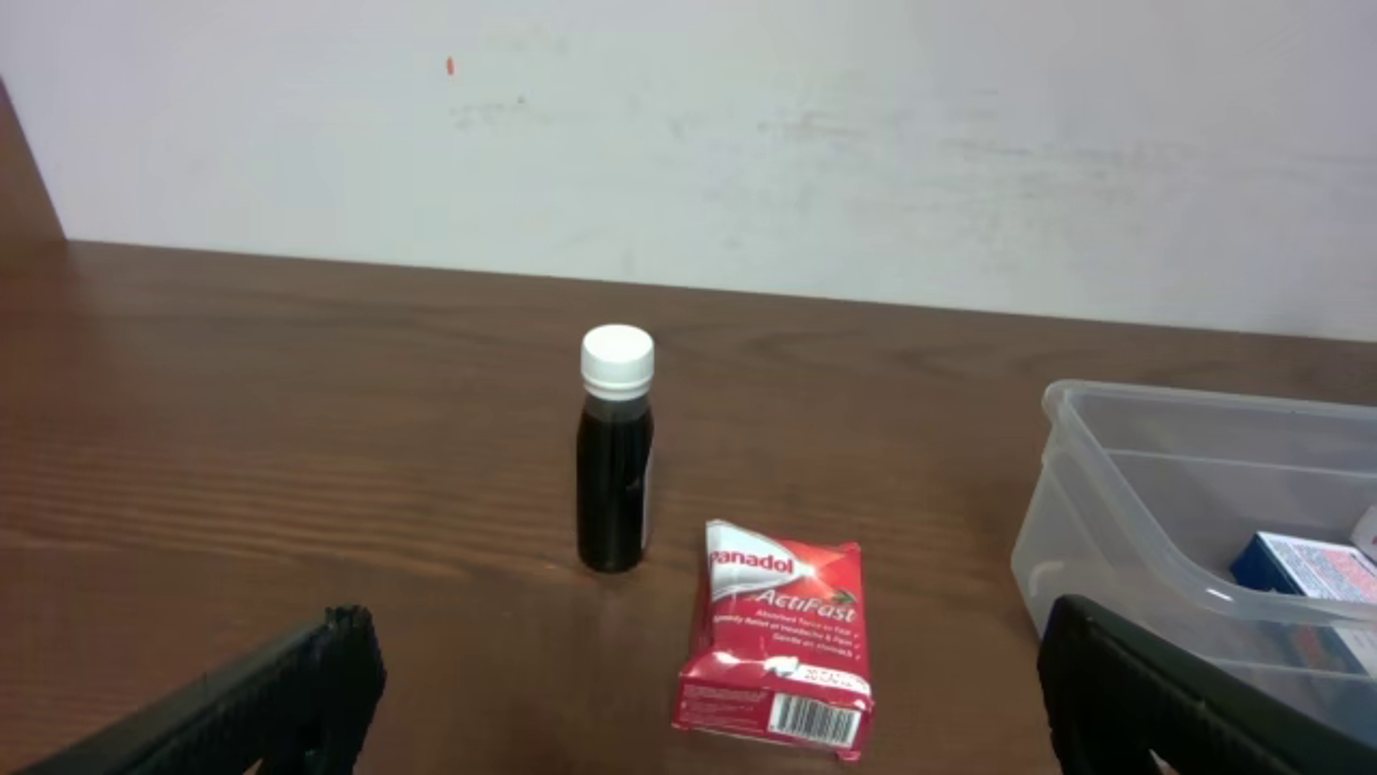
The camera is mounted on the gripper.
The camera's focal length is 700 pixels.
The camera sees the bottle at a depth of 11.1 inches.
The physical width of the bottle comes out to 1.2 inches.
